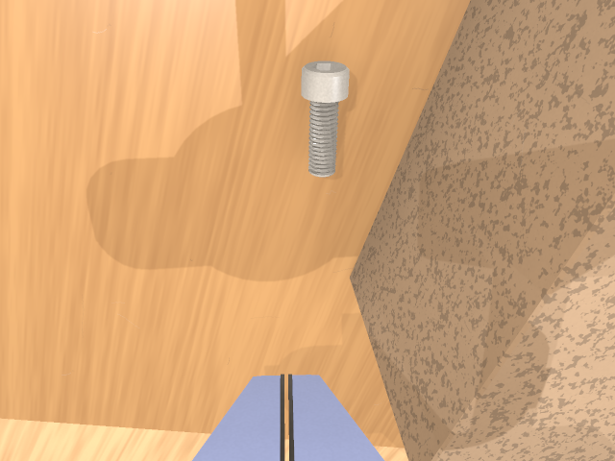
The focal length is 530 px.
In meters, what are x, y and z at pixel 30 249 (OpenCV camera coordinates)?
(-0.106, 0.007, 0.201)

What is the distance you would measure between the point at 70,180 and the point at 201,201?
0.05 m

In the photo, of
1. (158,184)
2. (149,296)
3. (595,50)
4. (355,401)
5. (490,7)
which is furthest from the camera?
(355,401)

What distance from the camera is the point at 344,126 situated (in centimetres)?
19.1

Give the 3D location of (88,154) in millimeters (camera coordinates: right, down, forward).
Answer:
(-76, -27, 184)

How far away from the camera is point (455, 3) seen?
0.567 feet

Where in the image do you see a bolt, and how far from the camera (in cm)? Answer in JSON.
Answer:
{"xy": [324, 111], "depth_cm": 17.5}

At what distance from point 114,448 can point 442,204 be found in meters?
0.21

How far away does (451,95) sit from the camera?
0.17 meters

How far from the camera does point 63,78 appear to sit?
169 millimetres

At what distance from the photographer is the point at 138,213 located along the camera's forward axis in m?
0.20

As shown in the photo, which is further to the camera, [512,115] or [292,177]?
[292,177]

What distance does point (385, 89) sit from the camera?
0.609 ft

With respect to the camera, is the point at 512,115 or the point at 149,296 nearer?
the point at 512,115

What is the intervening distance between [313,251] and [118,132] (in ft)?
0.29

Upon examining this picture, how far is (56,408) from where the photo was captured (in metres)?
0.25

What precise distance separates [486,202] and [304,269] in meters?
0.10

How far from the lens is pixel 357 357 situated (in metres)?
0.26
